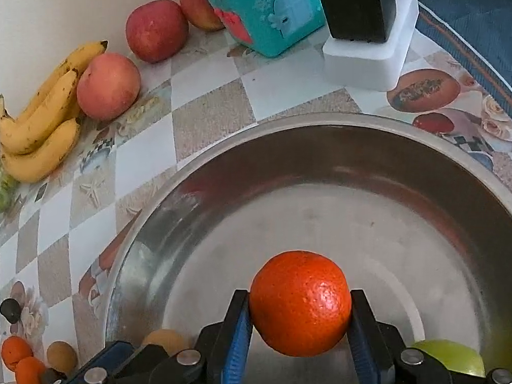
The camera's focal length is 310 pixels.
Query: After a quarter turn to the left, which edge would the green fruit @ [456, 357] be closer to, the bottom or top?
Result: Top.
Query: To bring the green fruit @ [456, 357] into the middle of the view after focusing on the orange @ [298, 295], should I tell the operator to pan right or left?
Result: Right.
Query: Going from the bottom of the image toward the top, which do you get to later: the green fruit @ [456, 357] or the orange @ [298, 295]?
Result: The orange.
